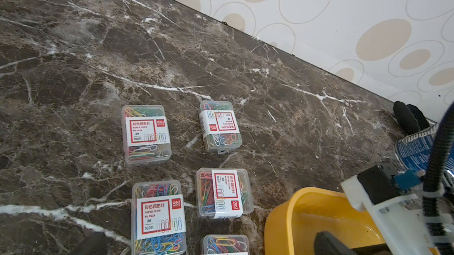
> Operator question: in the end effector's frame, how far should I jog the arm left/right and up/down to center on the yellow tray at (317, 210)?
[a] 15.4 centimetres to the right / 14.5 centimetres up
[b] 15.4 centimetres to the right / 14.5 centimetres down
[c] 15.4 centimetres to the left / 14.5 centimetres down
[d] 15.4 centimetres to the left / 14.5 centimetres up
[b]
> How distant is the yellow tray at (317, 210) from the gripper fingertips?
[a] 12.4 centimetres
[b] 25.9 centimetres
[b]
